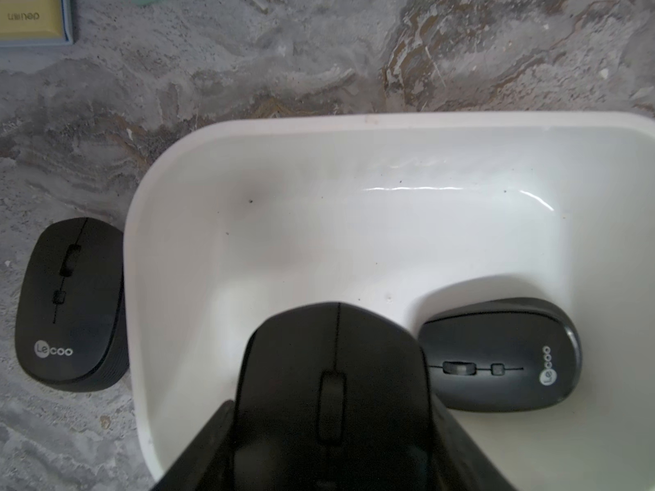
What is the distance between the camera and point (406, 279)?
Approximately 17.4 cm.
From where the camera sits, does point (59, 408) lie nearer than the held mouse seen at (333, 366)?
No.
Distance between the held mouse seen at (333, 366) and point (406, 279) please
Approximately 11.1 cm.
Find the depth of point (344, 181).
Approximately 16.4 cm.
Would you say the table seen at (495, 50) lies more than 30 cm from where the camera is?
No.
